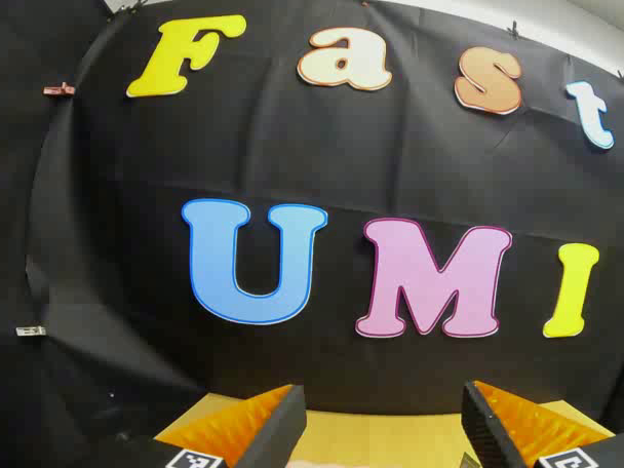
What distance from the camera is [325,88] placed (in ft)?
2.62

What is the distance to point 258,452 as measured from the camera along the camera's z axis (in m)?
0.08

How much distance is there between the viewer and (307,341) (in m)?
0.78

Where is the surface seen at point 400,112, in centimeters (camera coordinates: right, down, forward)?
(21.4, -35.6, 76.6)

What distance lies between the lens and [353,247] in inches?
30.29

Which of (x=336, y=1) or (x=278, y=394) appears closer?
(x=278, y=394)

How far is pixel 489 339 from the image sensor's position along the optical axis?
2.332 feet

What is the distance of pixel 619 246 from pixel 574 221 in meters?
0.21

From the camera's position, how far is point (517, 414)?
0.09 m

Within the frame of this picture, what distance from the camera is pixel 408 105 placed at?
2.535ft

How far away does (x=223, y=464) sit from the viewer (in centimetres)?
6.8

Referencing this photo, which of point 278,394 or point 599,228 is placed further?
point 599,228

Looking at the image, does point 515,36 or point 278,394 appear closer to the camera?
point 278,394

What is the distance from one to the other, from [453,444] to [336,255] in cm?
61.8

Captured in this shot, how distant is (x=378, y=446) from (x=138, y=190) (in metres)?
0.94

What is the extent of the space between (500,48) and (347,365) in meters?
1.15

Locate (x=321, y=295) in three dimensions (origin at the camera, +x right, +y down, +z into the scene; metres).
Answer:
(0.020, 0.166, 0.779)

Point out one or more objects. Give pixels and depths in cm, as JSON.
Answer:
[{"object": "yellow desk", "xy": [386, 440], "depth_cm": 63.9}]
